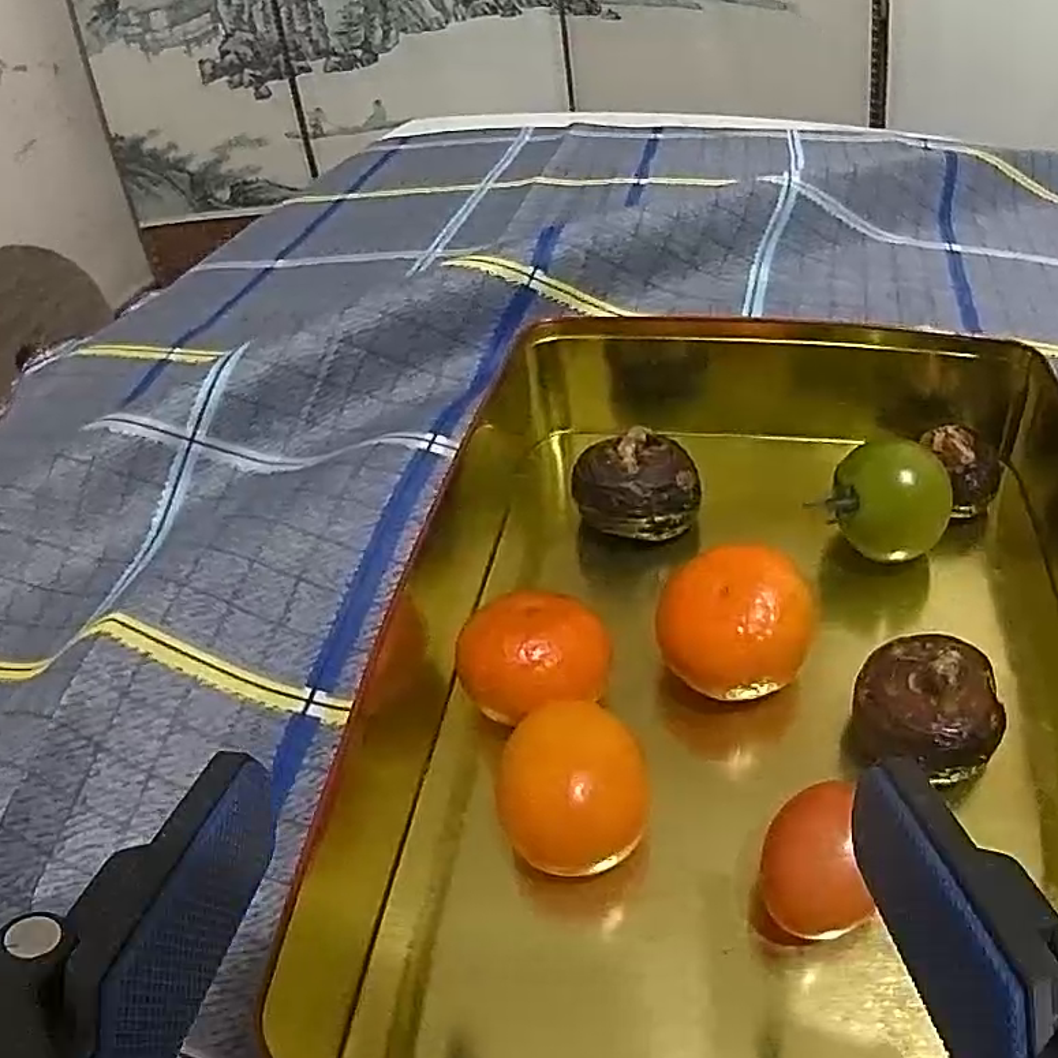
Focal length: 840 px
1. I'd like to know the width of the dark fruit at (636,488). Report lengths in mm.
39
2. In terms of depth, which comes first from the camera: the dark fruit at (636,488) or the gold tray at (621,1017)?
gold tray
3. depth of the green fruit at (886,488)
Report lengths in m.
0.225
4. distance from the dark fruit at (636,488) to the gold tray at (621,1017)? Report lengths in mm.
145
